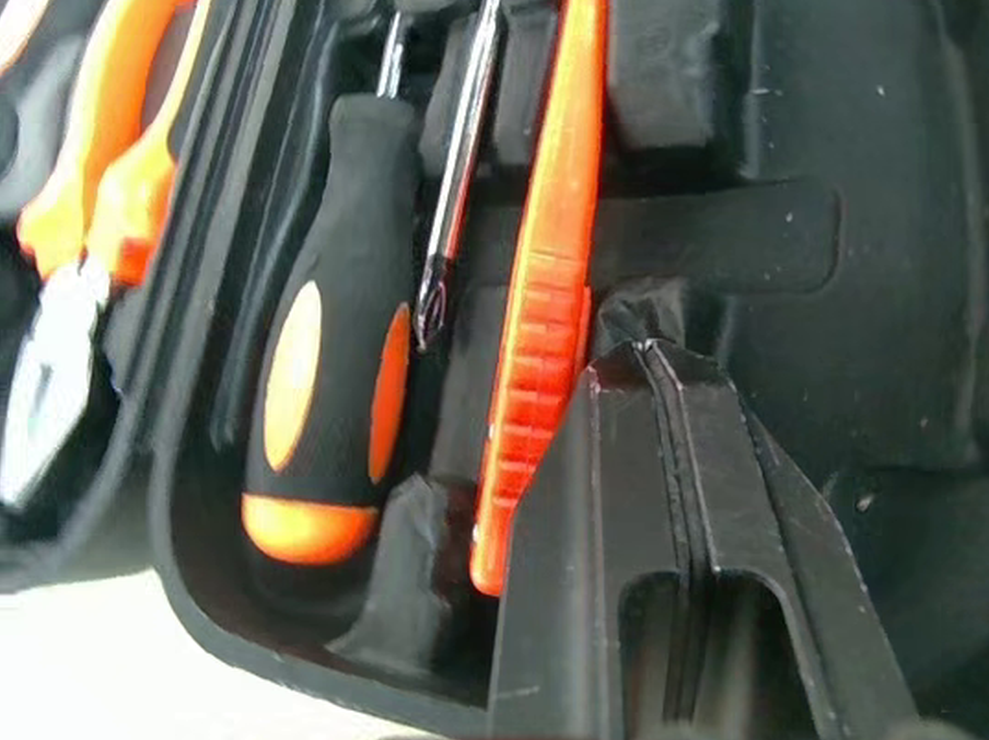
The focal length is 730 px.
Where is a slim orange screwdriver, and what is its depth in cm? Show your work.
Location: (542, 275)
Endpoints: (518, 244), (592, 255)
Size in pixels = sqrt((592 - 518)**2 + (255 - 244)**2) = 75 px
Actual size ~ 1.1 cm
Depth = focal length * actual size / size in pixels = 730 * 1.1 / 75 = 10.7 cm
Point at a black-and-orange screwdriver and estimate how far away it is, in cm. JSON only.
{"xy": [330, 376], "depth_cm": 11.9}
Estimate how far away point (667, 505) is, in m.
0.063
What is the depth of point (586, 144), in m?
0.111
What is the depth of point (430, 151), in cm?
13.4
